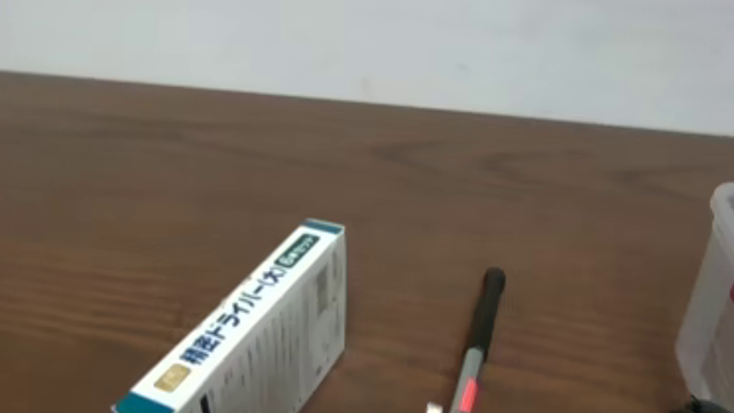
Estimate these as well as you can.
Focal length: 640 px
Prompt: Depth of the spot at pixel [548, 46] from the viewer, in inches?
Response: roughly 22.4 inches

Prompt: Depth of the spot at pixel [697, 311] from the viewer, in inches?
Response: roughly 12.6 inches

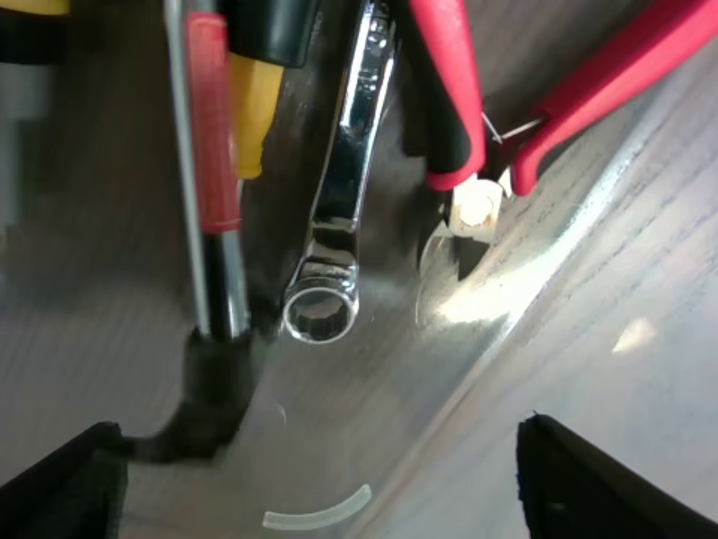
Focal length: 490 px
Prompt: Depth of the spot at pixel [688, 336] from the viewer, in inches?
Response: roughly 5.9 inches

Prompt: Depth of the spot at pixel [54, 469] from the viewer, in inches?
Response: roughly 2.9 inches

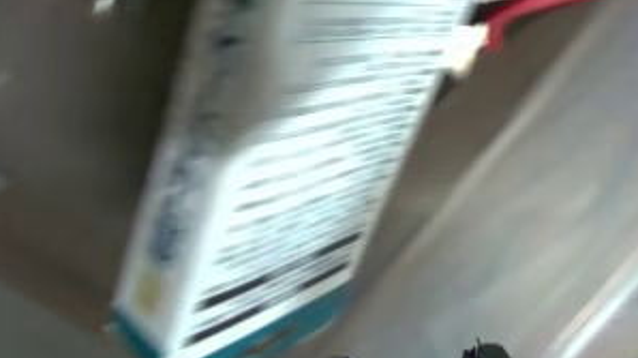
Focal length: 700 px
Prompt: Depth of the spot at pixel [551, 28] from the viewer, in inches?
Response: roughly 8.5 inches

Prompt: Depth of the spot at pixel [609, 284] from the viewer, in inches?
Response: roughly 9.5 inches

